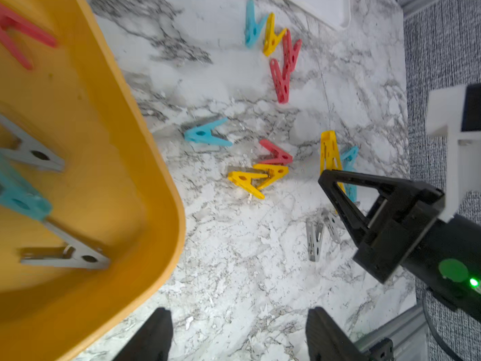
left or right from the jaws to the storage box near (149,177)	left
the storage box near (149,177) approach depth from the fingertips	10 centimetres
